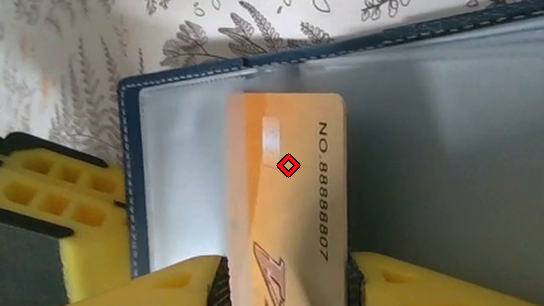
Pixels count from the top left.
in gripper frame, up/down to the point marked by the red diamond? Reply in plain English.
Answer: Estimate: 1.6 centimetres up.
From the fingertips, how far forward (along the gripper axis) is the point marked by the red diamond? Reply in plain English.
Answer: I'd say 1.4 centimetres.
